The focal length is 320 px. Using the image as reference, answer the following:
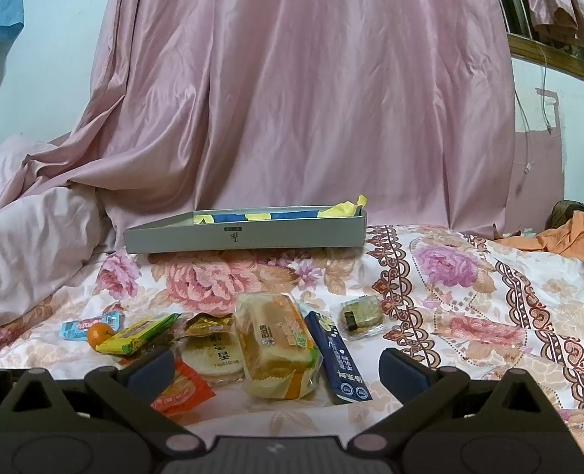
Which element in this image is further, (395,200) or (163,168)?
(395,200)

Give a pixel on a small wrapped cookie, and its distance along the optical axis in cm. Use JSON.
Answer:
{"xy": [360, 317], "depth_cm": 33.3}

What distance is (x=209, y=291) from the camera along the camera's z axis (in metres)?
0.437

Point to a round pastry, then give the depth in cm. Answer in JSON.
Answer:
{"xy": [213, 354], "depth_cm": 28.4}

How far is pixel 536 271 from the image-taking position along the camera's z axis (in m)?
0.427

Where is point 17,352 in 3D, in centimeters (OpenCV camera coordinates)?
(-33.8, 13.1, 26.4)

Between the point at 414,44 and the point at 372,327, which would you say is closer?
the point at 372,327

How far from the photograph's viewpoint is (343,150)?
0.692 m

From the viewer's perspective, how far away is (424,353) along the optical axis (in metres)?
0.283

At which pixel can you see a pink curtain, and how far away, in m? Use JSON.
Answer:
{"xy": [294, 103], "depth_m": 0.714}

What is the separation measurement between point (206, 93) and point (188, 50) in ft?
0.531

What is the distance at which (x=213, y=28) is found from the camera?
2.074ft

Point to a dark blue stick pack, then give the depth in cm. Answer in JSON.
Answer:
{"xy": [338, 357], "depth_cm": 26.3}

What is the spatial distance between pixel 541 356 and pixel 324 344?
23.8 centimetres

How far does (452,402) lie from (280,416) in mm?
168

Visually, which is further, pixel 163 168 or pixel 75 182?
pixel 163 168

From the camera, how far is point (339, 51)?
2.053ft

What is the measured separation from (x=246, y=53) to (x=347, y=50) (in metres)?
0.230

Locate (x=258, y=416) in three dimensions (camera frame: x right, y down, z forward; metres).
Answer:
(-0.024, 0.130, 0.206)

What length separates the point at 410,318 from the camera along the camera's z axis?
0.344 m

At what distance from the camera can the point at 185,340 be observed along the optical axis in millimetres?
311

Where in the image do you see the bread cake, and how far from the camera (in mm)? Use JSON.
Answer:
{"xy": [277, 345], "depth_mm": 240}
